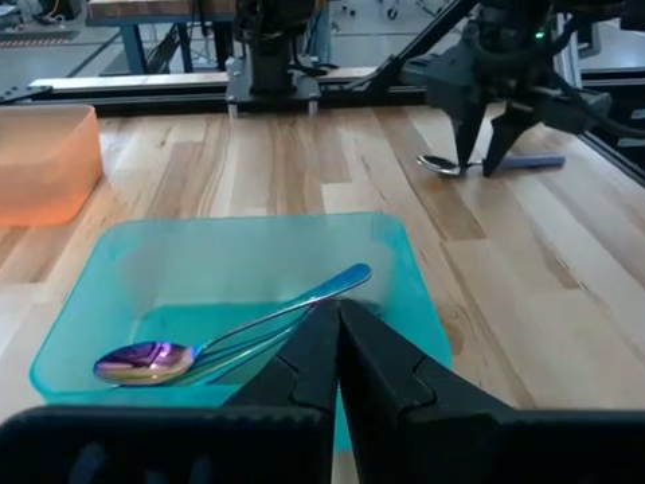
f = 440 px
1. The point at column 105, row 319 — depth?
0.251 m
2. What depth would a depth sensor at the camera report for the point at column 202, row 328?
0.288 m
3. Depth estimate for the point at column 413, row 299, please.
0.241 m
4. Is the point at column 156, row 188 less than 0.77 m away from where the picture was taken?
yes
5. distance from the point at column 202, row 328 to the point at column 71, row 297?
0.091 m
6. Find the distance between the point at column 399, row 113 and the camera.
0.591 m
